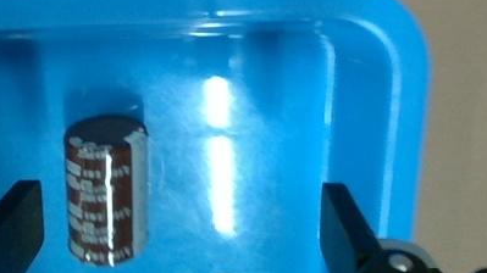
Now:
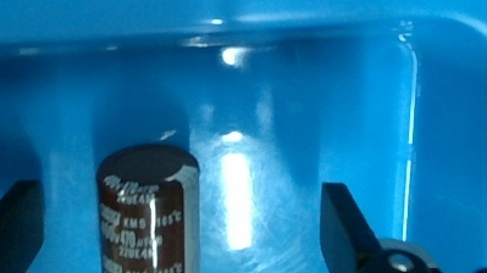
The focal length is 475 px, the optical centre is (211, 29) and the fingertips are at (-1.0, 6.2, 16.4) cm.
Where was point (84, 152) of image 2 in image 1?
[57, 120]
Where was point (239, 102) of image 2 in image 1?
[189, 83]
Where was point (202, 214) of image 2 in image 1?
[152, 172]
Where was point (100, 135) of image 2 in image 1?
[69, 106]
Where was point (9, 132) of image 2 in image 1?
out of view
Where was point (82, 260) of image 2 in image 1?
[54, 208]
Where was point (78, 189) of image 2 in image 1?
[51, 149]
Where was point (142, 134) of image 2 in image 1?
[104, 106]
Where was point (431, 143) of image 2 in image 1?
[343, 119]
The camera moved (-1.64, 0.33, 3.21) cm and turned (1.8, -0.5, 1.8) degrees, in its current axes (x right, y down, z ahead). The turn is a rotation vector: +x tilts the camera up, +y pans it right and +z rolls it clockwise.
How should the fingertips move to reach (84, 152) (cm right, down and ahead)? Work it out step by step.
Match in image 1: (57, 120)
Lens distortion: small
Without the rotation = (57, 120) rotated by (-1.8, 0.5, -1.8) degrees = (64, 140)
Disparity in x = 64 - 84 = -20 px
Pixels from centre = 64 - 211 = -147 px
Depth = (focal length * move right - pixels from centre * move ahead) / disparity = (475 * (-1.64) - (-147) * 3.21) / (-20) = (-779 - (-471.87)) / (-20) = -307.13 / (-20) = 15.4 cm
Right of the camera = (x - centre x) * depth / focal length = (84 - 211) * 15.4 / 475 = -4.1 cm
Down from the camera = (y - centre y) * depth / focal length = (152 - 29) * 15.4 / 475 = 4.0 cm
Offset = (right, down, depth) - fingertips = (-4.1, 4.0, 15.4) - (-1.0, 6.2, 16.4) = (-3.1, -2.2, -1.0) cm
Would the fingertips close on that exact spot? no
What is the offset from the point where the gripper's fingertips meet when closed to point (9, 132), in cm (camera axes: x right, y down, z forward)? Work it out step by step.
Match in image 1: out of view, so can't triangulate
Depth ≈ 14.6 cm
Right of the camera = (x - centre x) * depth / focal length = (9 - 211) * 14.6 / 475 = -6.2 cm
Down from the camera = (y - centre y) * depth / focal length = (132 - 29) * 14.6 / 475 = 3.2 cm
Offset = (right, down, depth) - fingertips = (-6.2, 3.2, 14.6) - (-1.0, 6.2, 16.4) = (-5.2, -3.0, -1.8) cm
Would the fingertips close on that exact spot? no
